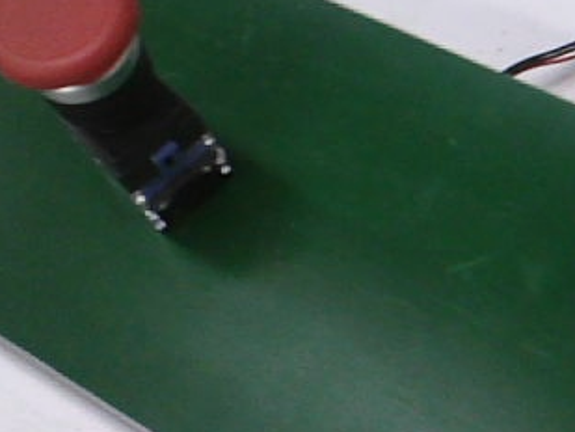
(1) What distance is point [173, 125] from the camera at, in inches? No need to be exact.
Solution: Roughly 10 in from the viewpoint.
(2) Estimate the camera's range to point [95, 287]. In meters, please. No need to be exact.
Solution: Point [95, 287] sits about 0.27 m away.
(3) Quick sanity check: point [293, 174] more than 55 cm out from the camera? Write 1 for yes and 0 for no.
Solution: 0
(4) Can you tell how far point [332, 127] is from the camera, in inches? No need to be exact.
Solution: 11 in or so.
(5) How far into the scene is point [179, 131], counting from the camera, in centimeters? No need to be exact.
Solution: Somewhere near 25 cm.
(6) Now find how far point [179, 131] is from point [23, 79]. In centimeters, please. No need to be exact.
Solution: Close to 5 cm.
